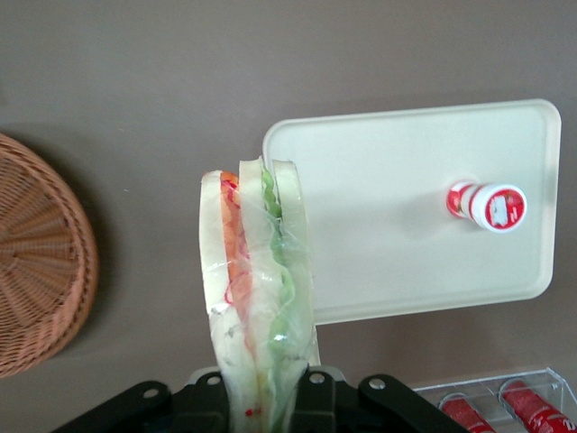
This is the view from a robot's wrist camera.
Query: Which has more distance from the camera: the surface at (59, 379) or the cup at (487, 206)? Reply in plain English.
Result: Probably the surface at (59, 379).
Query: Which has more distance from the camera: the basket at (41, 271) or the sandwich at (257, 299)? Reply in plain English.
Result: Probably the basket.
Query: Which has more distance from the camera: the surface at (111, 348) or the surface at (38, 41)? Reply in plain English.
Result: Probably the surface at (111, 348).
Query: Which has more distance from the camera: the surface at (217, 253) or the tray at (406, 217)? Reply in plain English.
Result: Probably the tray at (406, 217).
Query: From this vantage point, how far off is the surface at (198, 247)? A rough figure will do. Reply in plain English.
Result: It's roughly 44cm from the lens.
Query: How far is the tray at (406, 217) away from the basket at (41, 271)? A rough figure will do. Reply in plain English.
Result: Approximately 45cm.
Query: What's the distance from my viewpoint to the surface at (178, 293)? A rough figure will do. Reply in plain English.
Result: That's 45cm.
